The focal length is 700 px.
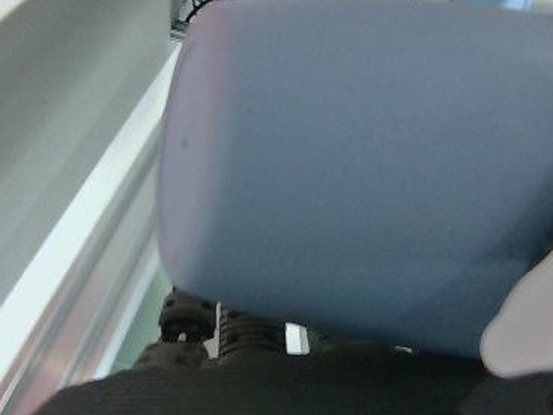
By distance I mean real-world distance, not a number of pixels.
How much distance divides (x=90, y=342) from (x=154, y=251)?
7.8cm

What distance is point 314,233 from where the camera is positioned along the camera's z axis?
0.328ft

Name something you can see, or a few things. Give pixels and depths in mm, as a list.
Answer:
- cup (397, 194): 97 mm

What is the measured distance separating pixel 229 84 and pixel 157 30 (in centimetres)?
108.0

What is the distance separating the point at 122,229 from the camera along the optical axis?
0.43 metres

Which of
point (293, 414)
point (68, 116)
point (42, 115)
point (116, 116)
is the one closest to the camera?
point (293, 414)

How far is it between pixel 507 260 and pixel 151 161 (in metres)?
0.39

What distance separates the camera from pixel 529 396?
0.243 ft

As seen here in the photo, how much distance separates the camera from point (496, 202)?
97 mm

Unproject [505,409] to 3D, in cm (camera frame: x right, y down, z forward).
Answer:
(2.4, 2.1, 7.5)

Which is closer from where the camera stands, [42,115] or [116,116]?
[42,115]

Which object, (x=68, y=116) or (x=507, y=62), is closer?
(x=507, y=62)

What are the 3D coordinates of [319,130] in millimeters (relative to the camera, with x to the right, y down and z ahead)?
(6, -11, 97)

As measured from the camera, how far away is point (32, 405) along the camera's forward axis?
0.34m

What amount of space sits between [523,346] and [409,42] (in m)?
0.05

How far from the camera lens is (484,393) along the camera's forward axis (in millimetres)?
78

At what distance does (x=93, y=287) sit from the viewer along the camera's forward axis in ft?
1.30

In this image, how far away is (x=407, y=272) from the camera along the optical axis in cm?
10.1
